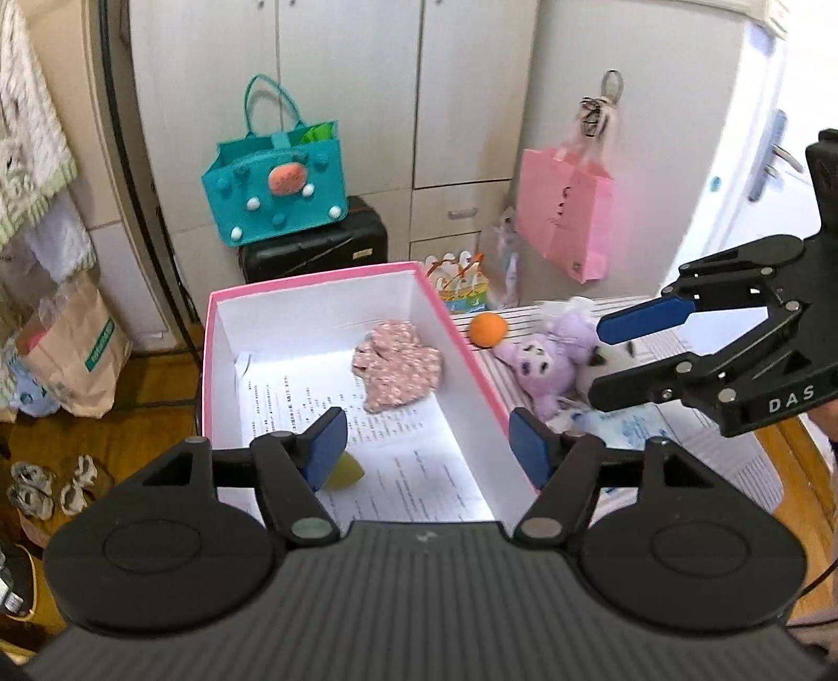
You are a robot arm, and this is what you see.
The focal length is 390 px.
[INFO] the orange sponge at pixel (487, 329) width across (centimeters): 5
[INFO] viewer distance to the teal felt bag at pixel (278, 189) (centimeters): 72
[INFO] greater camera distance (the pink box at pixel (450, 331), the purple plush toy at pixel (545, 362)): purple plush toy
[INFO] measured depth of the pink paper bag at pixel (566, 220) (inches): 35
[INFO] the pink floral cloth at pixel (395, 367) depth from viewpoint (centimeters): 36
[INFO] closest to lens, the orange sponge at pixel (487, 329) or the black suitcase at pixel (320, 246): orange sponge
